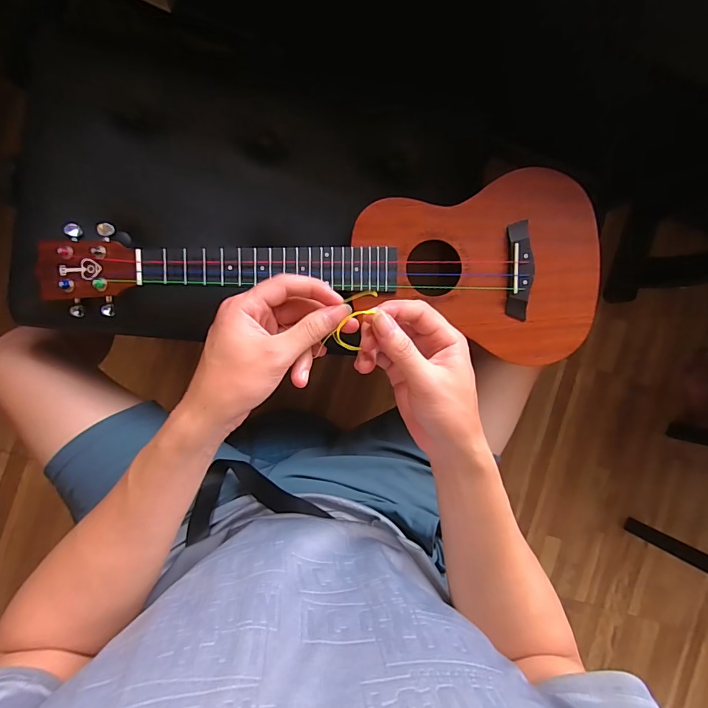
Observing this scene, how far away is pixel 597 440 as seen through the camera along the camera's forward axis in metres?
1.211

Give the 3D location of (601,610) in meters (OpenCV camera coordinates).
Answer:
(0.732, 0.760, 1.241)

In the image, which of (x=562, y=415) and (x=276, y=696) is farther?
(x=562, y=415)

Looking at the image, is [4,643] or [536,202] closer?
[4,643]

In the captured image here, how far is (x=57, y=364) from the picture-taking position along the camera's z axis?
54.2 centimetres

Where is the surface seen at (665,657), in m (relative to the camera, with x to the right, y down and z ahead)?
(0.958, 0.934, 1.296)

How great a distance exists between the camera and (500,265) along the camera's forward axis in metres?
0.453

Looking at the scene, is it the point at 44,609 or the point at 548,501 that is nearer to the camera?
the point at 44,609

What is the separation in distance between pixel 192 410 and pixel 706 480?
63.78 inches

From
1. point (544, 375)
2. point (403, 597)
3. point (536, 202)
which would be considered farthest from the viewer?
point (544, 375)

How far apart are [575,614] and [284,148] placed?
142.8 cm

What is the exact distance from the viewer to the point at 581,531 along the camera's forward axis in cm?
119.6

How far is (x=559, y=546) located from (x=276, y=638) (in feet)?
3.866

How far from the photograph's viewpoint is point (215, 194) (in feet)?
1.552

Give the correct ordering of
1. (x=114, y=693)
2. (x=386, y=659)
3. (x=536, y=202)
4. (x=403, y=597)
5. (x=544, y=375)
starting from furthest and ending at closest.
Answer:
(x=544, y=375) > (x=536, y=202) > (x=403, y=597) > (x=386, y=659) > (x=114, y=693)

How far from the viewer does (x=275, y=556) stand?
0.310 m

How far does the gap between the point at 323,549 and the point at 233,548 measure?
7.4cm

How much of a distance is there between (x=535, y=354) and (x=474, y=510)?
7.82 inches

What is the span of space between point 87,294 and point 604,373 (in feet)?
4.174

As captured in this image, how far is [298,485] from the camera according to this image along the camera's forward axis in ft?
1.696

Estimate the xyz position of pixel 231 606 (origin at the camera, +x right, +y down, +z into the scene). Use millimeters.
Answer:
(-77, 159, 259)

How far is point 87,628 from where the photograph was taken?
0.296m

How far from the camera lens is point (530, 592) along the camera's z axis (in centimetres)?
35.4
